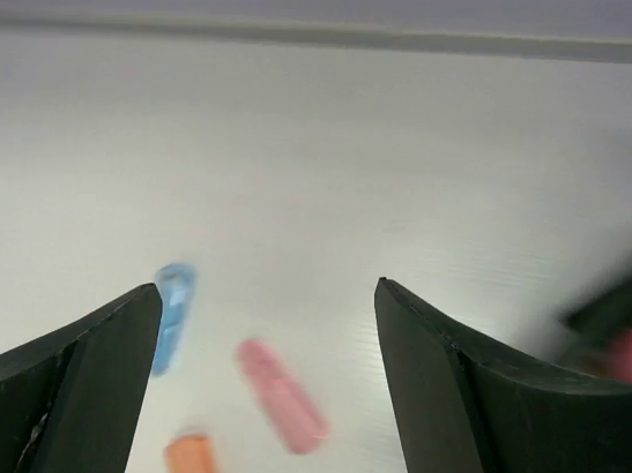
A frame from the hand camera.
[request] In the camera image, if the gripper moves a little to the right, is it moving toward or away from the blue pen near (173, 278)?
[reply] away from
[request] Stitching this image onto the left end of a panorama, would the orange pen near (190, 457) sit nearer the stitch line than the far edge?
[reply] no
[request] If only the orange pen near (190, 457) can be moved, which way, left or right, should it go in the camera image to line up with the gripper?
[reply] right
